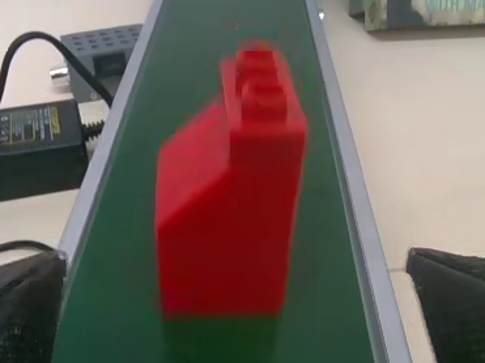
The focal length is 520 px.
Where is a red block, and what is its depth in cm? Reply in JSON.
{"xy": [232, 166], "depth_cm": 10.4}
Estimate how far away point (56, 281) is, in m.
0.096
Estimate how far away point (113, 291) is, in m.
0.136
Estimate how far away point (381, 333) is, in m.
0.129
